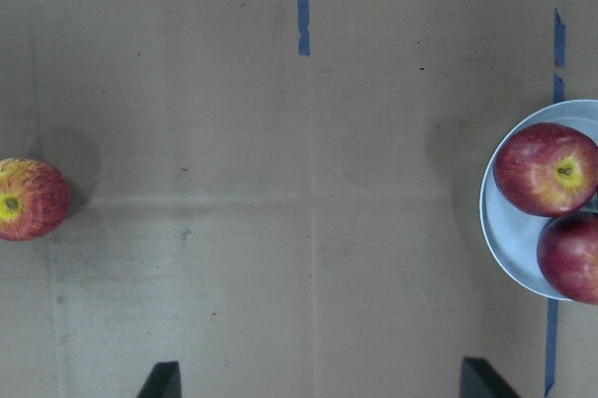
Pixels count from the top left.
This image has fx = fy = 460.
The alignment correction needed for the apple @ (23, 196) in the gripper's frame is 23 centimetres to the left and 4 centimetres up.
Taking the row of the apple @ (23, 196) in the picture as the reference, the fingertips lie below it.
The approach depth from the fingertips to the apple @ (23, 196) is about 22 centimetres.
